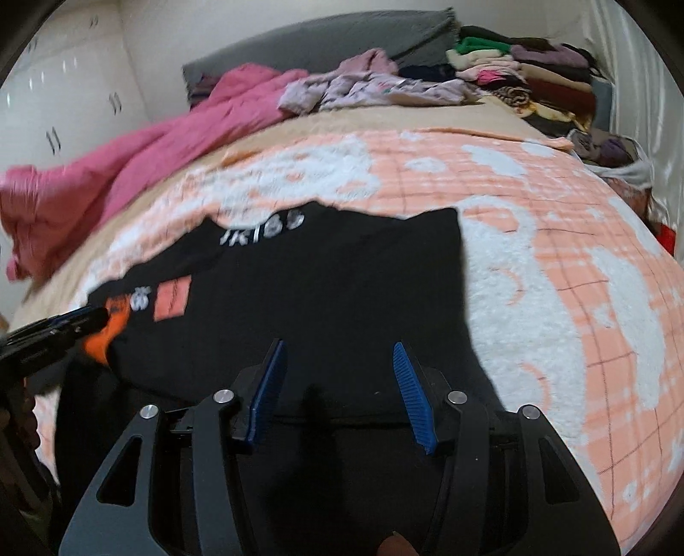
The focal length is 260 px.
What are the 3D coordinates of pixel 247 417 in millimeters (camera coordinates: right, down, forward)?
(-28, 41, 68)

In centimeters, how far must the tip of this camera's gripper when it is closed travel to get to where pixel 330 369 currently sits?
2.8

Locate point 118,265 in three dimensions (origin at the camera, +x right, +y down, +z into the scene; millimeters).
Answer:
(-345, -23, 298)

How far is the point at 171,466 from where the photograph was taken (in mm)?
51

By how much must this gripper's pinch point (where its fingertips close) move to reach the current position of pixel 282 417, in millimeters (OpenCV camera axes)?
(-34, 42, 4)

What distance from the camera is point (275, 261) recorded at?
223 millimetres

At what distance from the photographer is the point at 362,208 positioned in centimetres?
27.9

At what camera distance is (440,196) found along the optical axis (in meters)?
0.28

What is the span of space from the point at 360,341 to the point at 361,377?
2.4 centimetres

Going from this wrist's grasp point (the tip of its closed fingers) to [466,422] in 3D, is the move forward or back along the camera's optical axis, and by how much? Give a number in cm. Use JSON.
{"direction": "back", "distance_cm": 6.8}

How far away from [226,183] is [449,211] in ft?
1.24

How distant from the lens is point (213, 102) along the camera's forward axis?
122.5 centimetres

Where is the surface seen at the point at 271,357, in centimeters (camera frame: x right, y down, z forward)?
(-2.8, 3.1, 10.2)

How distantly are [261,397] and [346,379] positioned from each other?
74mm

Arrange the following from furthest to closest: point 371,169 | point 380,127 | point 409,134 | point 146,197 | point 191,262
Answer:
point 146,197 → point 380,127 → point 409,134 → point 371,169 → point 191,262

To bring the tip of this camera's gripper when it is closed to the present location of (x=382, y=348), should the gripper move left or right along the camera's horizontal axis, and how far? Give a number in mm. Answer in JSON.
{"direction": "right", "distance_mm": 24}

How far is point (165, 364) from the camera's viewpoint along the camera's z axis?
0.17 meters

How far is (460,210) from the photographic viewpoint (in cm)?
25.0

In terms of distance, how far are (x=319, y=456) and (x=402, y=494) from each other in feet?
0.16

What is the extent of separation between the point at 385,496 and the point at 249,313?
0.15 meters

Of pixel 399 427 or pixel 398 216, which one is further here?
pixel 398 216

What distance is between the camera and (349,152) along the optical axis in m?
0.40

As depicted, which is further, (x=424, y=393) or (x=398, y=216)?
(x=398, y=216)

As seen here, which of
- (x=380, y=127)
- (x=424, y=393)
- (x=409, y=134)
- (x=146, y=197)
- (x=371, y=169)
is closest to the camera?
(x=424, y=393)

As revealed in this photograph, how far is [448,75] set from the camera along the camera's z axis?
1.17 meters

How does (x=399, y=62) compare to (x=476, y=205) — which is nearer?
(x=476, y=205)

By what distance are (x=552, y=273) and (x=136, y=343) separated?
379mm
